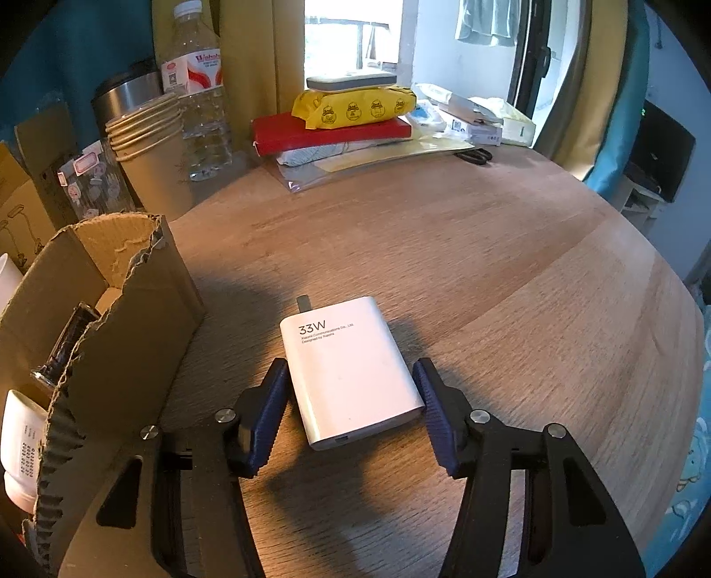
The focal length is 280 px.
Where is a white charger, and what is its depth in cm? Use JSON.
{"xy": [354, 386], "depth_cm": 9.8}
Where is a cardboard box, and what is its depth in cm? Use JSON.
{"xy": [119, 263], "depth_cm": 13.4}
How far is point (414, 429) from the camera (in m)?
0.111
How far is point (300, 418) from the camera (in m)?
0.114
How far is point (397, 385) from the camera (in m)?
0.098
